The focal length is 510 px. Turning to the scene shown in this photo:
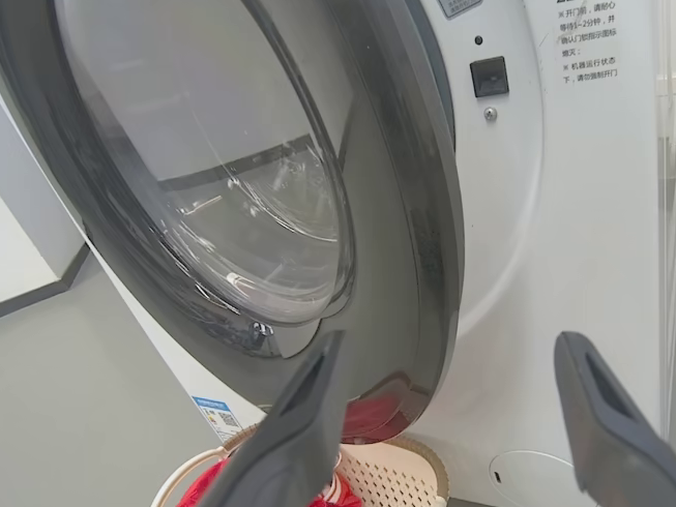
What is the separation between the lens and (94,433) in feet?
3.080

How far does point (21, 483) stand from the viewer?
877 millimetres

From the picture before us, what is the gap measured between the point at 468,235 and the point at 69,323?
53.11 inches

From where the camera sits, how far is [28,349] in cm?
138.8

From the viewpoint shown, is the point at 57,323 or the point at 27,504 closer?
the point at 27,504

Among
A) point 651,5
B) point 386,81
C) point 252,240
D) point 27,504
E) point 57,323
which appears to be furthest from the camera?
point 57,323

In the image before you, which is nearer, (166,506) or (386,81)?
(386,81)

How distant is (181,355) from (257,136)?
1.060 ft

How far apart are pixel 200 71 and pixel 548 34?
0.282 m

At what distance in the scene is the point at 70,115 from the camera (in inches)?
18.68

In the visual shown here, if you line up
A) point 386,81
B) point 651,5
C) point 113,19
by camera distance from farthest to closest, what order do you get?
point 113,19 → point 651,5 → point 386,81

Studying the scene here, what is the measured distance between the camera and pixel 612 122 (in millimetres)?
254

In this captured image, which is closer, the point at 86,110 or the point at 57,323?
the point at 86,110

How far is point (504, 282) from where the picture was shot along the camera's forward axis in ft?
1.140

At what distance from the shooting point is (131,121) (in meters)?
0.474

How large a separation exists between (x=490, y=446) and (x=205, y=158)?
36.2cm

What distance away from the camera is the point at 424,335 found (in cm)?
24.4

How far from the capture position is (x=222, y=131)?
459 mm

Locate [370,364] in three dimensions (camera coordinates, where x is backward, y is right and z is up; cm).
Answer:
(-28.8, 1.8, -6.3)

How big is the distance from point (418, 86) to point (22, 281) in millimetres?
1682

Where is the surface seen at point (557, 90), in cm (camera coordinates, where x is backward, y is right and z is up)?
(-26.2, 11.9, 8.9)

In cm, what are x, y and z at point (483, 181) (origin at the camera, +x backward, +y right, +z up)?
(-33.0, 9.7, 4.8)
